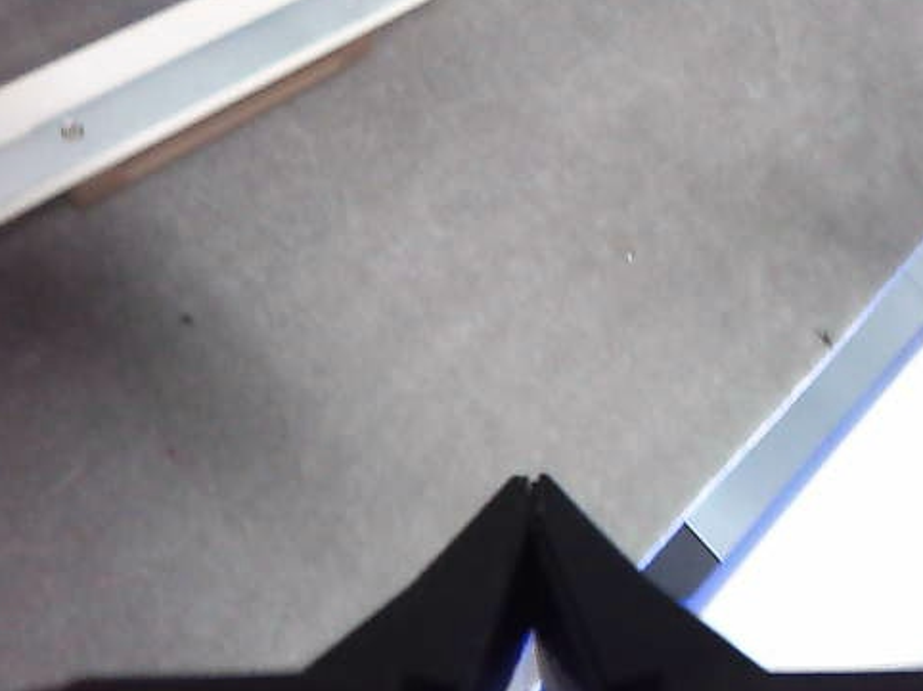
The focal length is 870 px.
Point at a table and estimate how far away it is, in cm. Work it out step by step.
Position in the image: (479, 251)
Opposite edges: (344, 75), (665, 529)
Size in the image = √((665 − 344)² + (529 − 75)²) = 556 px
Physical size ≈ 23.4 cm
Depth = focal length × physical size ÷ size in the image = 870 × 23.4 ÷ 556 = 36.6 cm
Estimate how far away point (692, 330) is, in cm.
38.3
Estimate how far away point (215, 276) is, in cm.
33.1
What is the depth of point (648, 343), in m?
0.375
